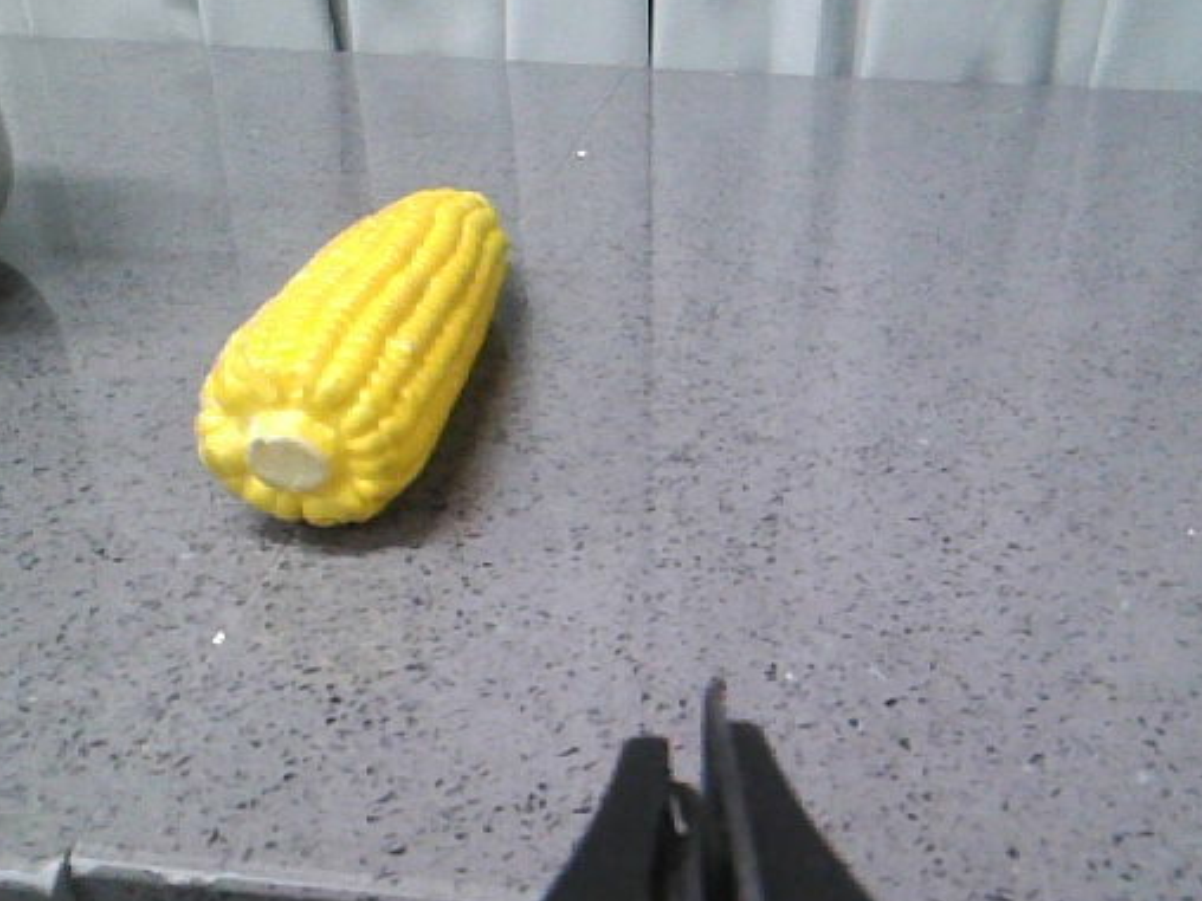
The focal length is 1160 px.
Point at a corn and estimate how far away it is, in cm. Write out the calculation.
Pixel: (332, 393)
Edge pixels: (267, 300), (458, 395)
Size in pixels = √((458 - 267)² + (395 - 300)²) = 213 px
Real size ≈ 4.9 cm
Distance from the camera = focal length × real size / size in pixels = 1160 × 4.9 / 213 = 26.7 cm
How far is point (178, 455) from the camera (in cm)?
30.1
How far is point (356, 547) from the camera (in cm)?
26.7
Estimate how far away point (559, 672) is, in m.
0.230
